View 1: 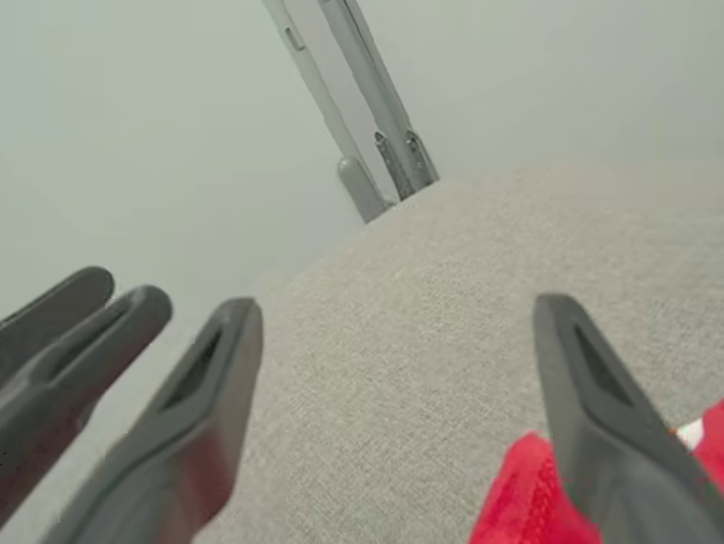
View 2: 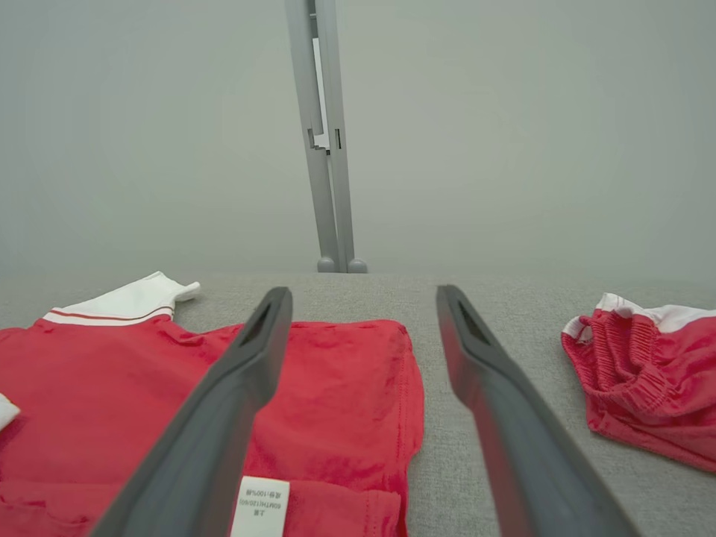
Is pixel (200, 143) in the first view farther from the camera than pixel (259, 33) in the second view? Yes.
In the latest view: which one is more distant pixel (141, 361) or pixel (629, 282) Pixel (629, 282).
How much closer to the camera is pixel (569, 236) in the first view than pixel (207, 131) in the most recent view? 13.3 inches.
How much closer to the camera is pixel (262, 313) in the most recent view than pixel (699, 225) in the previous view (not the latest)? 8.9 inches.
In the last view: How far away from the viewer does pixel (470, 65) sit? 22.5 inches.
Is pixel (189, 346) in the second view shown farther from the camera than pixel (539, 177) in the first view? No.
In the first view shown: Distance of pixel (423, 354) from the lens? 13.1 inches.
